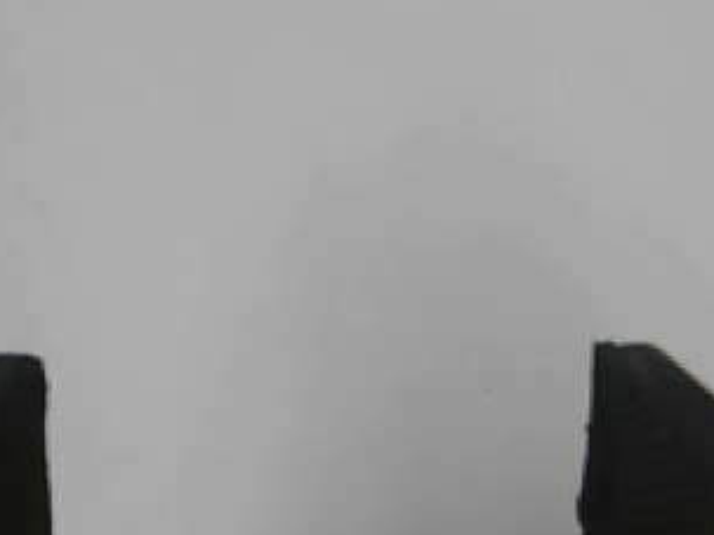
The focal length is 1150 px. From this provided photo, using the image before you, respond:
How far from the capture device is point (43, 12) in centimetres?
47.5

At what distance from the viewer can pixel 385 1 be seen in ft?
1.577

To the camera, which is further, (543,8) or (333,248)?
(543,8)

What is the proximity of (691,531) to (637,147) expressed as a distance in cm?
36.2

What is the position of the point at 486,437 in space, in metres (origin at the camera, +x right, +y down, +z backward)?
(0.042, 0.054, -0.377)

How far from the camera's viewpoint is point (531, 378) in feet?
1.274

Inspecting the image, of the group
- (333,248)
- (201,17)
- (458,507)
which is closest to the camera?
(458,507)

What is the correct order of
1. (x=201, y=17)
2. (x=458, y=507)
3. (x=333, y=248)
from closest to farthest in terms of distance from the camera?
(x=458, y=507) → (x=333, y=248) → (x=201, y=17)

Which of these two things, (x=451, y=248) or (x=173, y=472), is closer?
(x=173, y=472)

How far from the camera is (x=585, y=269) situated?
0.411m

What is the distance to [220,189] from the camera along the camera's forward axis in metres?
0.427

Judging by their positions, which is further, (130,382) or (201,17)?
(201,17)

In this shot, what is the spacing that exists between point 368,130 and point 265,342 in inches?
3.91

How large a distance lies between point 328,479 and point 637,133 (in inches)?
7.19

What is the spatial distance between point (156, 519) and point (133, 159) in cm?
14.1

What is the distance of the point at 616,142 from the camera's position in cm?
44.2

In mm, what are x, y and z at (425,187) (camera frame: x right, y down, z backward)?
(25, -30, -429)

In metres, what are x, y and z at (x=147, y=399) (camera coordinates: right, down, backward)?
(-0.069, 0.043, -0.382)

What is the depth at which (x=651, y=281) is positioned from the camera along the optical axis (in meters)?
0.409

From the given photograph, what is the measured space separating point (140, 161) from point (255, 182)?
0.045 meters

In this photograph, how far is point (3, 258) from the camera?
41.0cm

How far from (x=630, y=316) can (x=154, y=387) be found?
0.535ft

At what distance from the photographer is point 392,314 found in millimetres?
400
